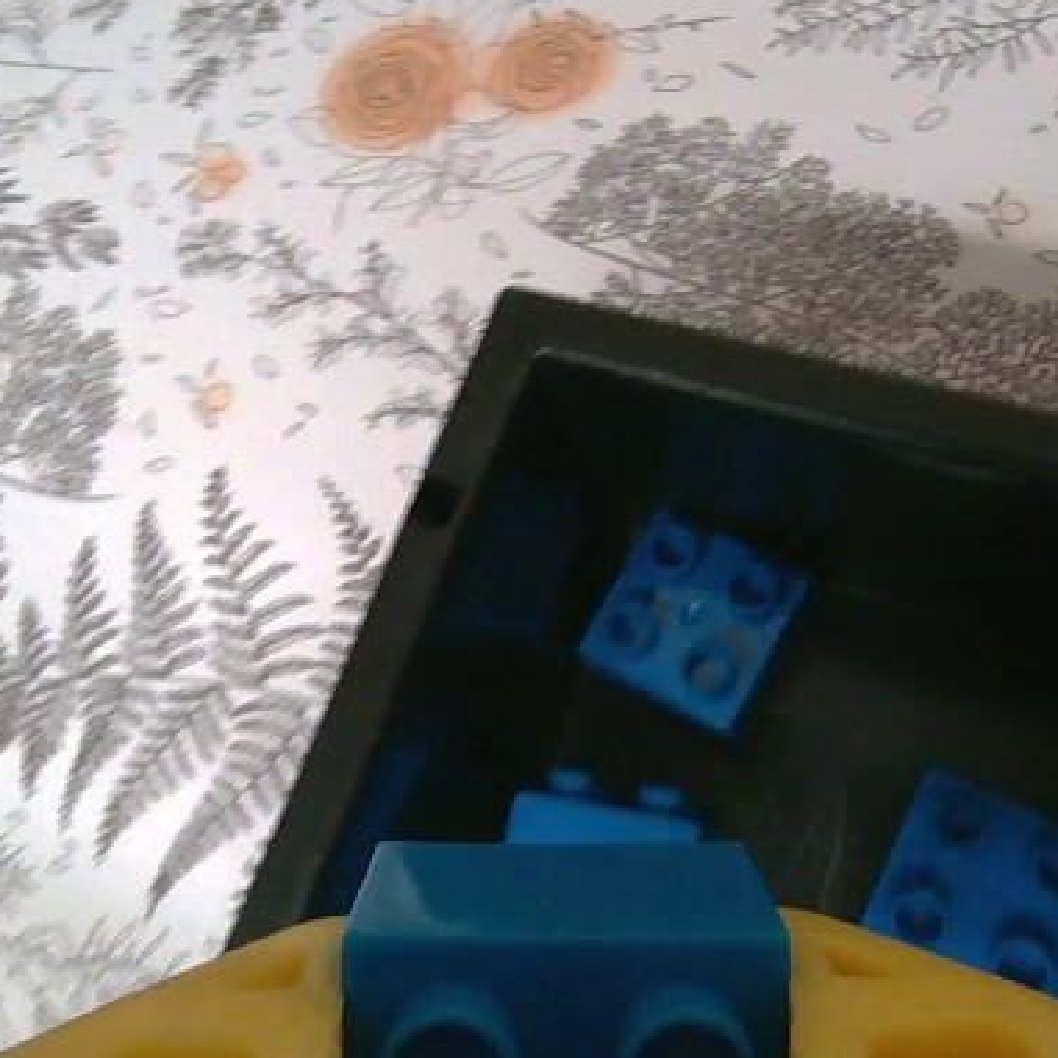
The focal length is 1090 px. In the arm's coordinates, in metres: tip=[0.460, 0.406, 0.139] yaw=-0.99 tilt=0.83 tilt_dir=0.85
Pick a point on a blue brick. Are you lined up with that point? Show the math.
Blue brick: at (570, 1009)
Going straight down, the gripper lands at: (557, 970)
Error right in the picture ≈ 0.007 m
Error up in the picture ≈ -0.002 m
Picture right, in the arm's axes = (cos(yaw), sin(yaw)) = (cos(-0.99), sin(-0.99)) = (0.549, -0.836)
Picture up, in the arm's axes = (-sin(yaw), cos(yaw)) = (0.836, 0.549)
Move = error right × picture right + error up × picture up = 0.007 × (0.549, -0.836) + (-0.002) × (0.836, 0.549) = (0.002, -0.007) m
Goal = tip + move = (0.460, 0.406) + (0.002, -0.007) = (0.462, 0.399) m
Distance to move = √(0.002² + (-0.007)²) = 0.007 m
Lined up (within 0.02 m)? 0.007 < 0.02, so yes
